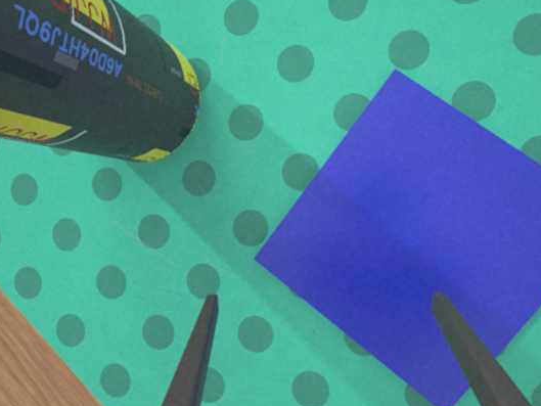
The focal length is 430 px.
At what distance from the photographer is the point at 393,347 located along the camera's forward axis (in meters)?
0.166

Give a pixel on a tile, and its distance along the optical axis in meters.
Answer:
(427, 234), 0.164 meters

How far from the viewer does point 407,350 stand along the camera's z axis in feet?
0.542

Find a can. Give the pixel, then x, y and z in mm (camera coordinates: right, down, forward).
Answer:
(59, 63), at (-50, -33, 104)

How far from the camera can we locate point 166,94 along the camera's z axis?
15.4 centimetres

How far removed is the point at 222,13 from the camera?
0.185 metres

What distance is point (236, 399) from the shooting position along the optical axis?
18.3 centimetres

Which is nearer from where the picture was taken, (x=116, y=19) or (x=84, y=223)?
(x=116, y=19)

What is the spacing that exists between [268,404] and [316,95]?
0.129 m

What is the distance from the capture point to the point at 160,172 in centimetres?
19.1

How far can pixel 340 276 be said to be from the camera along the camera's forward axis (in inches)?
6.73

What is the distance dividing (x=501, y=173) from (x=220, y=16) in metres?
0.129

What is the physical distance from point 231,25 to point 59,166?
0.336 ft

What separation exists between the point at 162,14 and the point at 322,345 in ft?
0.517

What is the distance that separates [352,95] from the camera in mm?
172

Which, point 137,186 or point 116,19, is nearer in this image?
point 116,19

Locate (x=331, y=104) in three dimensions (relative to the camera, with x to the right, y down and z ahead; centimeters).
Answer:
(2.5, -4.0, 17.4)

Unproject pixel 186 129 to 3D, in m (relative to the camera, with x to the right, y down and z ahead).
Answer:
(-0.035, -0.030, 0.178)

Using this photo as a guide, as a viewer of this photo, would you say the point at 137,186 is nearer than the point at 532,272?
No
